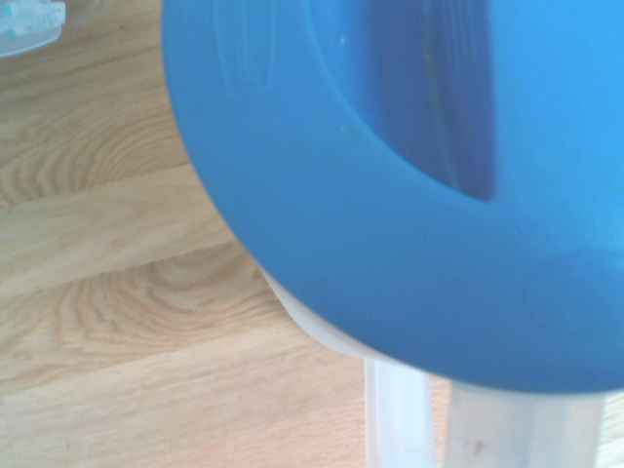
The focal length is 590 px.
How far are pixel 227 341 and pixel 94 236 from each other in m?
0.10

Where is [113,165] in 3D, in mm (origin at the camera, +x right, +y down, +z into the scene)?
(-114, -41, 343)

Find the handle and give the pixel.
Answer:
(400, 419)

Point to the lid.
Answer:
(390,175)

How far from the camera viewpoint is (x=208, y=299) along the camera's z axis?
12.96 inches

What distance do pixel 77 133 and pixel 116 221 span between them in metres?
0.06

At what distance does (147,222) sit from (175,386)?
93mm

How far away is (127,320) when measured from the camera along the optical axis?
1.067 ft

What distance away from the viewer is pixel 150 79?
35.5cm

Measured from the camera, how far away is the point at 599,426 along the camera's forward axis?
0.32 metres

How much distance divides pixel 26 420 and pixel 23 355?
0.112 feet

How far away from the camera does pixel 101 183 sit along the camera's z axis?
1.117 ft

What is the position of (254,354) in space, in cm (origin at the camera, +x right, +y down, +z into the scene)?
(-3.1, 6.5, 32.4)

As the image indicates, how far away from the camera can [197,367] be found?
0.32 meters

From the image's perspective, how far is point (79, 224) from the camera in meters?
0.34

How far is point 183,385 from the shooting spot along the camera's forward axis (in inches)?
12.58
